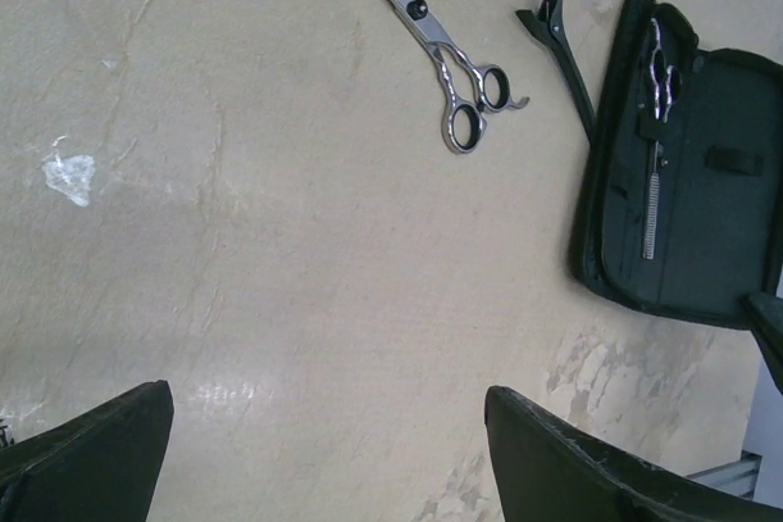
The hair clip at (x=561, y=55) would vanish from the frame earliest under a pan in which direction, right or left?
Left.
In the camera's view, shifting the gripper which way, left or right, would widen the sideways gap to the hair clip at (x=561, y=55)?
Left.
